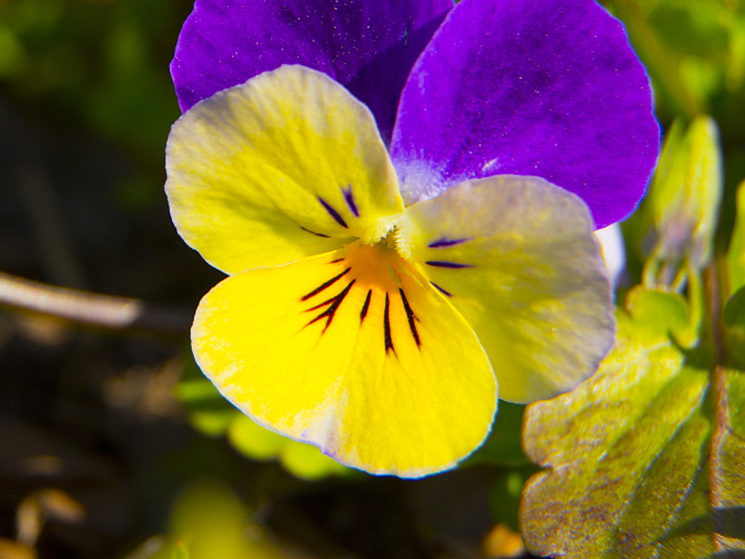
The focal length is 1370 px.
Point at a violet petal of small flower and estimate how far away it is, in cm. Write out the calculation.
Pixel: (529, 100)
Edge pixels: (405, 86), (653, 115)
Span in the image = √((653 - 405)² + (115 - 86)²) = 250 px
Physical span ≈ 1.6 cm
Distance = focal length × physical span / span in the image = 1370 × 1.6 / 250 = 8.8 cm
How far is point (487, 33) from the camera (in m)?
0.085
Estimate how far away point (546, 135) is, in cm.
8.6
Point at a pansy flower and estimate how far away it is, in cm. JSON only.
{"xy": [401, 190], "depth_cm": 8.9}
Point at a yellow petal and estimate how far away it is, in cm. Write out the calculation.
Pixel: (351, 360)
Edge pixels: (200, 304), (492, 414)
Span in the image = √((492 - 200)² + (414 - 304)²) = 312 px
Physical span ≈ 1.9 cm
Distance = focal length × physical span / span in the image = 1370 × 1.9 / 312 = 8.3 cm
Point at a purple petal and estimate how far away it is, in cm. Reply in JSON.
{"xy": [315, 16], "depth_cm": 8.7}
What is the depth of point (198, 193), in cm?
8.3
